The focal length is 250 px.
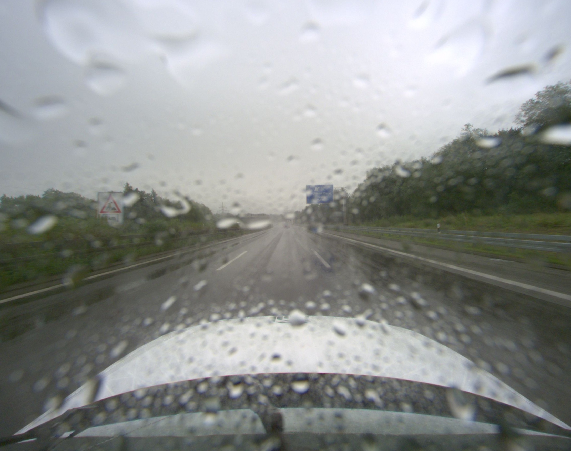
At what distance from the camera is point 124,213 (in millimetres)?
12374

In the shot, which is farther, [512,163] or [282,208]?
[282,208]

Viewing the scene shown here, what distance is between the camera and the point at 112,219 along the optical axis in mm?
12235

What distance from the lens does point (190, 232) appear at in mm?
20013

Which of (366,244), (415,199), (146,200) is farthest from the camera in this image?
(415,199)

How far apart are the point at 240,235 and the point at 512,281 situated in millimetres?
34090

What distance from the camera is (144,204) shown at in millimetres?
11970

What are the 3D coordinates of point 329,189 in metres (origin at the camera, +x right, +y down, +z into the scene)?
(8.78, -7.08, 49.68)

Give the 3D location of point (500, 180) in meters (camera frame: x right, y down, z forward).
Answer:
(23.94, -4.97, 27.59)

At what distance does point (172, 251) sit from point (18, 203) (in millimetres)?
101107

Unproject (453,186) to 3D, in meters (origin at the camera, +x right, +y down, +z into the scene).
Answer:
(25.11, -5.71, 37.19)

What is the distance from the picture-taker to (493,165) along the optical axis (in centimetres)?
2587

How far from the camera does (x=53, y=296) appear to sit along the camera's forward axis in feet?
25.9

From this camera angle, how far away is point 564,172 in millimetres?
8107

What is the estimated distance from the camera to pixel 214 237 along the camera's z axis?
81.7 feet

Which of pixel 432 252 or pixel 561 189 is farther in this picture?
pixel 432 252

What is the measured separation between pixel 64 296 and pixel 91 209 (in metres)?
5.38

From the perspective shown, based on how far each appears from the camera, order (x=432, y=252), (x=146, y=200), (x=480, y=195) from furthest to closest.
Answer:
(x=480, y=195) → (x=146, y=200) → (x=432, y=252)

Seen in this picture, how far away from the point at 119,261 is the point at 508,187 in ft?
124

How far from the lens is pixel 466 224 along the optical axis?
1926 centimetres

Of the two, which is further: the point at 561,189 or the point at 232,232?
the point at 232,232

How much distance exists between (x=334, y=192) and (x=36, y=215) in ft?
145

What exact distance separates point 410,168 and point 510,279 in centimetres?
5039
